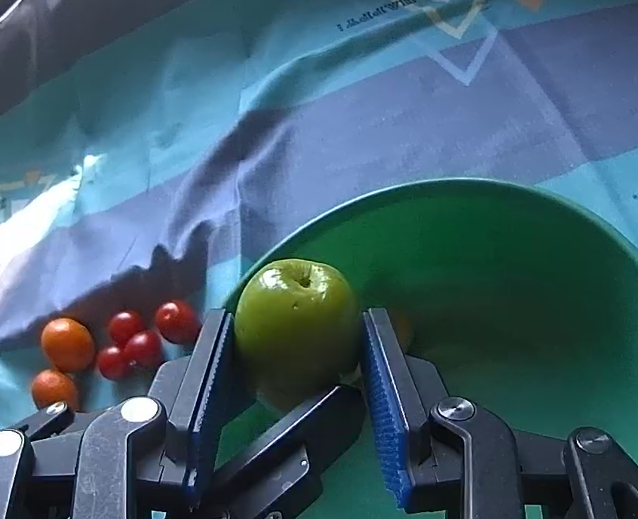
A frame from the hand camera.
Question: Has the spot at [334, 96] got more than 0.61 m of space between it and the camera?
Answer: Nope

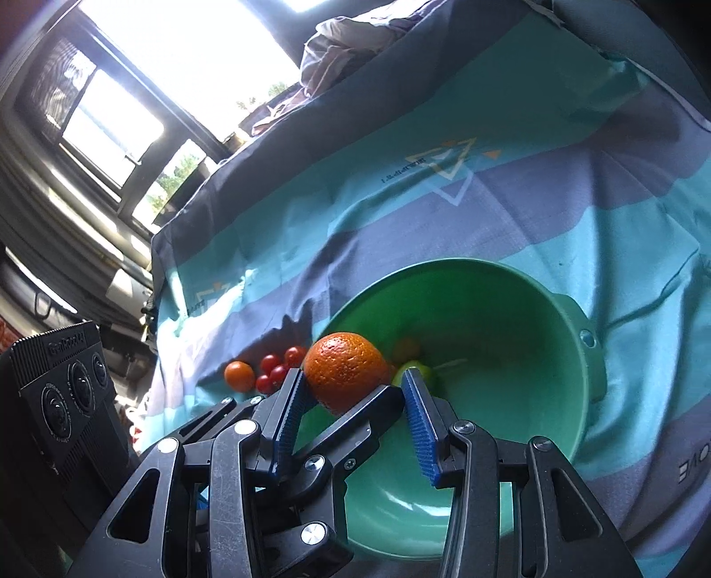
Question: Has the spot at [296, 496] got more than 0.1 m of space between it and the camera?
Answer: Nope

